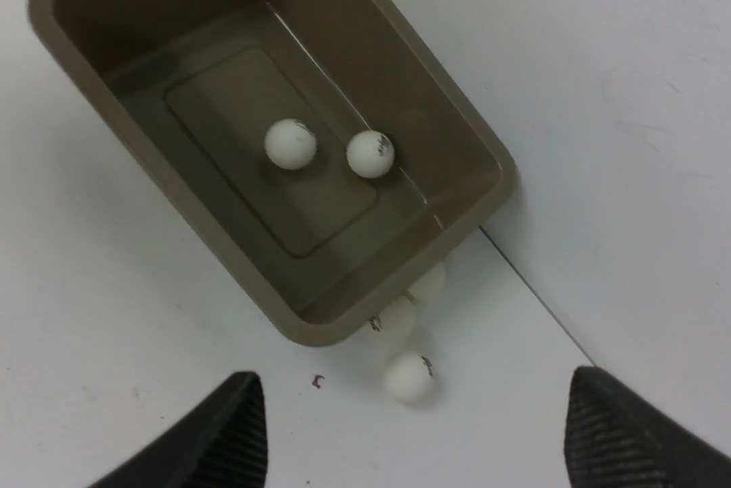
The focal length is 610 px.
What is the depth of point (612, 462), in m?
0.097
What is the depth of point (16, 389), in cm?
39.6
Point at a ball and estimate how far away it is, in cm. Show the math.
Location: (290, 139)
Opposite edges: (271, 126), (308, 162)
Span in the image = sqrt((308 - 271)^2 + (162 - 126)^2) = 52 px
Actual span: about 3.9 cm
Distance = focal length * actual span / span in the image = 610 * 3.9 / 52 = 45.8 cm
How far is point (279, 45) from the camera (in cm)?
53.4
